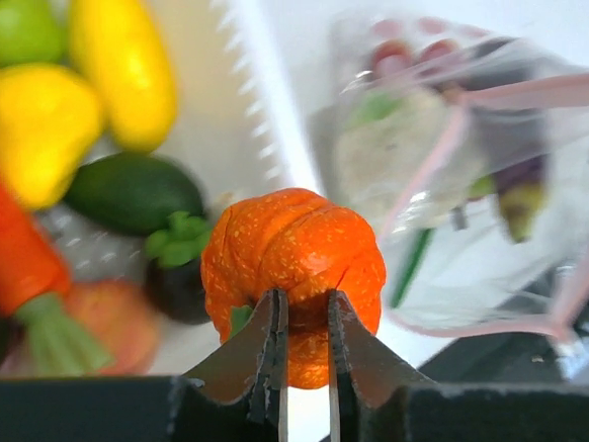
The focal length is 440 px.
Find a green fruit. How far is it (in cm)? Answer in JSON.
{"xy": [133, 187], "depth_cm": 27.8}
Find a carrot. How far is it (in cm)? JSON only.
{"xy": [16, 268], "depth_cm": 22.3}
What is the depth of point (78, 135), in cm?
26.7
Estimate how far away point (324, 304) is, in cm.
14.4
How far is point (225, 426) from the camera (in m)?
0.048
